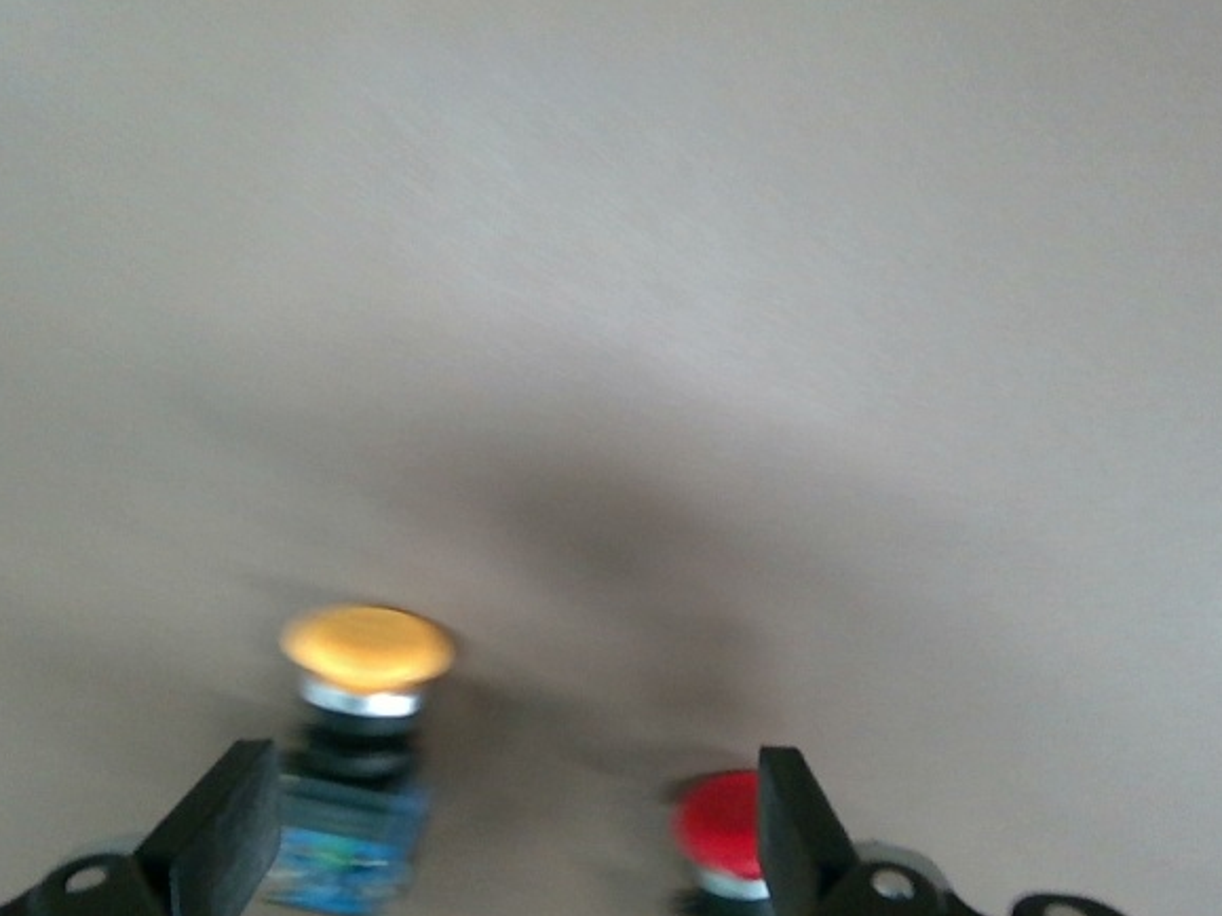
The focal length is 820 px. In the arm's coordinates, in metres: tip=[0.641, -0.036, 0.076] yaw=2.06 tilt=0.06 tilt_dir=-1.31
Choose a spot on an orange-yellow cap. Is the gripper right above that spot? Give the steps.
Orange-yellow cap: pixel (370, 651)
Going straight down, the gripper lands at: (553, 648)
Gap right in the picture ≈ -0.047 m
Gap up in the picture ≈ 0.007 m
Picture right, in the arm's axes = (cos(yaw), sin(yaw)) = (cos(2.06), sin(2.06)) = (-0.470, 0.883)
Picture up, in the arm's axes = (-sin(yaw), cos(yaw)) = (-0.883, -0.470)
Move = gap right × picture right + gap up × picture up = -0.047 × (-0.470, 0.883) + 0.007 × (-0.883, -0.470) = (0.016, -0.045) m
Target = tip + move = (0.641, -0.036) + (0.016, -0.045) = (0.657, -0.081) m
Distance to move = √(0.016² + (-0.045)²) = 0.048 m
Lined up (within 0.02 m)? 0.048 ≥ 0.02, so no
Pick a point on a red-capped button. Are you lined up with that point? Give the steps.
Red-capped button: pixel (716, 813)
Going straight down, the gripper lands at: (553, 648)
Gap right in the picture ≈ 0.045 m
Gap up in the picture ≈ -0.042 m
Picture right, in the arm's axes = (cos(yaw), sin(yaw)) = (cos(2.06), sin(2.06)) = (-0.470, 0.883)
Picture up, in the arm's axes = (-sin(yaw), cos(yaw)) = (-0.883, -0.470)
Move = gap right × picture right + gap up × picture up = 0.045 × (-0.470, 0.883) + (-0.042) × (-0.883, -0.470) = (0.016, 0.059) m
Target = tip + move = (0.641, -0.036) + (0.016, 0.059) = (0.657, 0.023) m
Distance to move = √(0.016² + 0.059²) = 0.061 m
Lined up (within 0.02 m)? 0.061 ≥ 0.02, so no
